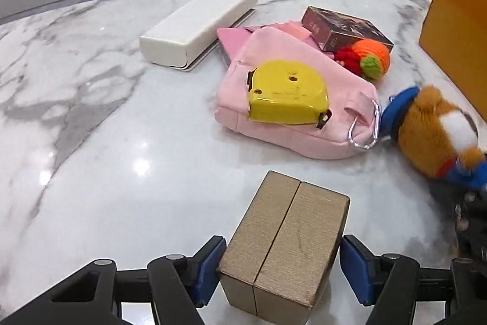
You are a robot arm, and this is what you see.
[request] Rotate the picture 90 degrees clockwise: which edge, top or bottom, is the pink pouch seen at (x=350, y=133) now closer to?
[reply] bottom
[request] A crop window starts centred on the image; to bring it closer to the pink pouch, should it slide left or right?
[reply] right
